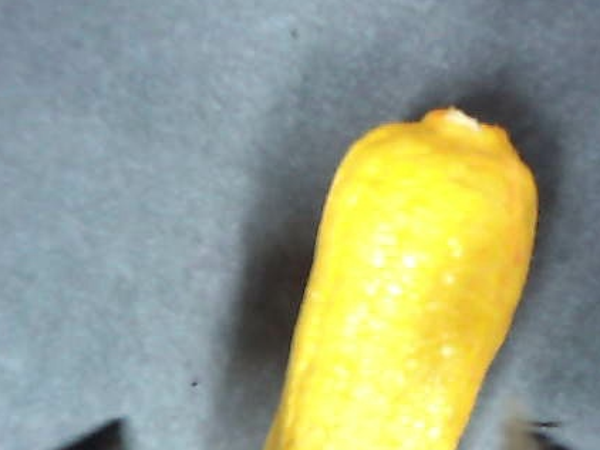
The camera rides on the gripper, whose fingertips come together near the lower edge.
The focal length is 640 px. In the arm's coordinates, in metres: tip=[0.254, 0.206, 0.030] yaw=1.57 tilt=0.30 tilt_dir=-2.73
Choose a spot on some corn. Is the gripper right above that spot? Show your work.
Corn: pixel (386, 385)
Where the gripper would land: (322, 435)
Offset right in the image ≈ 0.013 m
Offset up in the image ≈ 0.015 m
Image right, in the arm's axes = (cos(yaw), sin(yaw)) = (cos(1.57), sin(1.57)) = (0.001, 1.000)
Image up, in the arm's axes = (-sin(yaw), cos(yaw)) = (-1.000, 0.001)
Move = offset right × image right + offset up × image up = 0.013 × (0.001, 1.000) + 0.015 × (-1.000, 0.001) = (-0.015, 0.013) m
Target = tip + move = (0.254, 0.206) + (-0.015, 0.013) = (0.239, 0.219) m
Distance to move = √((-0.015)² + 0.013²) = 0.01985 m
Lined up (within 0.02 m)? 0.01985 < 0.02, so yes
